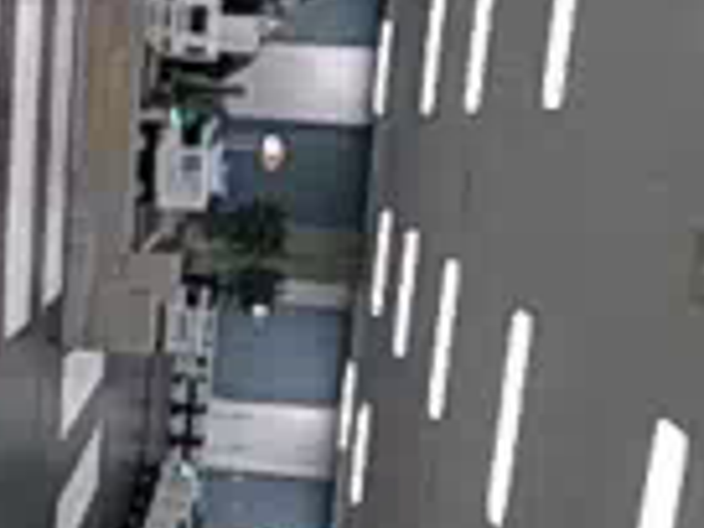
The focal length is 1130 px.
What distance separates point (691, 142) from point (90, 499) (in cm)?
561.9

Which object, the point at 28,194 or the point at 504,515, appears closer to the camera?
the point at 28,194

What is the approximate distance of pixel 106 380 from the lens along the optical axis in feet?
29.416

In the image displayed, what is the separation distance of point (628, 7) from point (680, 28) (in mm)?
688

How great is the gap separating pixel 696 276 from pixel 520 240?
103.52 inches

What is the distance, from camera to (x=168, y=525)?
35.956 ft

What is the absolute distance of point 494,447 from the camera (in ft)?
23.134

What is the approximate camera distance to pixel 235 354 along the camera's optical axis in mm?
13239

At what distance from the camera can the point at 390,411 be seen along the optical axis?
427.85 inches

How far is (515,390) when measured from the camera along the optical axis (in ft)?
21.726

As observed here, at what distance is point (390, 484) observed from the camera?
10336mm

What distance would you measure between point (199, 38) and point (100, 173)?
2.445 metres

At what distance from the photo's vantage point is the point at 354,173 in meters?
12.997

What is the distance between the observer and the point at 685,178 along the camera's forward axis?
15.159 ft

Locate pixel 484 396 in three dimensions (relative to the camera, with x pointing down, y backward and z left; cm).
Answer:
(84.5, -737.9, -79.0)

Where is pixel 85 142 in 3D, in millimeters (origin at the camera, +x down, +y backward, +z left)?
(-744, -6724, 1619)

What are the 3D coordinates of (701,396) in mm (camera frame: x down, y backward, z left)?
(472, -4220, -1179)

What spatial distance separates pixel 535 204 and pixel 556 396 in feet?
4.183

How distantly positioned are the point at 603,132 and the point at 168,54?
453.4cm
